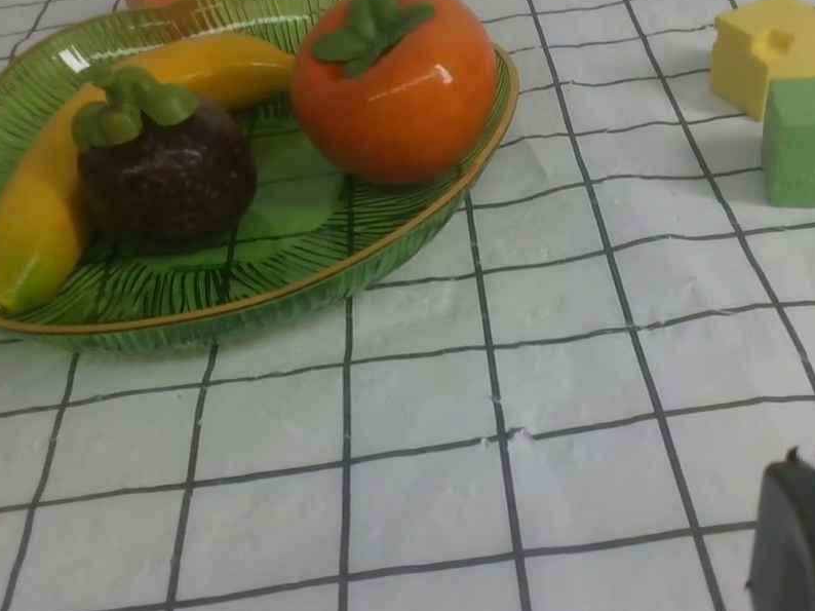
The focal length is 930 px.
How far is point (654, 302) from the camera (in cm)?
31.3
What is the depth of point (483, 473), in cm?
27.0
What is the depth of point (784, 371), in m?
0.284
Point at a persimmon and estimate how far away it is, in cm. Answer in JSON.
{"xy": [395, 64], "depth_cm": 33.3}
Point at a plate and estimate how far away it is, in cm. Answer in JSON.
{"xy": [332, 230], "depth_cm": 36.5}
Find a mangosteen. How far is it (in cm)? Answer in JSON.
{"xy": [167, 168], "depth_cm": 32.9}
